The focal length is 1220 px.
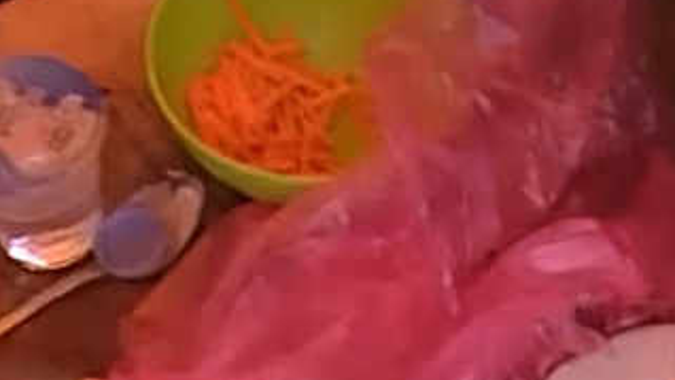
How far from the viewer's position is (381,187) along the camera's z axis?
520mm

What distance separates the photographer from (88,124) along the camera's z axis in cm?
54.7

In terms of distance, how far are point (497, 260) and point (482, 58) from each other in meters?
0.092

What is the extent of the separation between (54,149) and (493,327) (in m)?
0.203

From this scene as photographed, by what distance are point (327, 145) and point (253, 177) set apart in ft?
0.274

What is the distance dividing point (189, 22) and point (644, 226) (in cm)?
24.4

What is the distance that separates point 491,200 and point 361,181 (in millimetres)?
57

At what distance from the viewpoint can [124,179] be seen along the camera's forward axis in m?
0.633

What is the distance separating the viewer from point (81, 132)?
0.547m

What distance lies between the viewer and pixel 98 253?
590mm

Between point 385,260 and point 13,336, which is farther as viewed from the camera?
point 13,336

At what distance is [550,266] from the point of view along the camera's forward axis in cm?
52.2

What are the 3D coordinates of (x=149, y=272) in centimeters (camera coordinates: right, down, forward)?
(-8.7, 3.8, 59.1)

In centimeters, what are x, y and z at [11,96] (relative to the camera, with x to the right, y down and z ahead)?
(-13.9, -4.1, 54.5)

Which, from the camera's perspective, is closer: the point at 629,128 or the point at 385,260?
the point at 385,260

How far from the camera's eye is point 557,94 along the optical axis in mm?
526

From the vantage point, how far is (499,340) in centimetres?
49.5

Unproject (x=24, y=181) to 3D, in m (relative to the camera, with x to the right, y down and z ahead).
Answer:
(-0.128, -0.004, 0.524)

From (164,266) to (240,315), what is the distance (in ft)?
0.297

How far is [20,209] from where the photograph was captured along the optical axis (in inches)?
21.20
